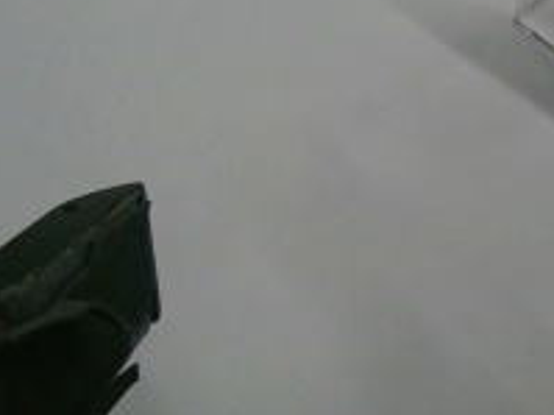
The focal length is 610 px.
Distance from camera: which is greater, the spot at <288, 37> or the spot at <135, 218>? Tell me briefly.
The spot at <288, 37> is more distant.
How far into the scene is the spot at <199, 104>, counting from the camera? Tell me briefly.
The spot at <199, 104> sits about 0.239 meters away.
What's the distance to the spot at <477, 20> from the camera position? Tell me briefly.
About 0.231 meters from the camera.
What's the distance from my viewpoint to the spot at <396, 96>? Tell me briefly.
It's 0.222 meters away.
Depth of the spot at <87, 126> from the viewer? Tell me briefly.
0.246 meters or so.
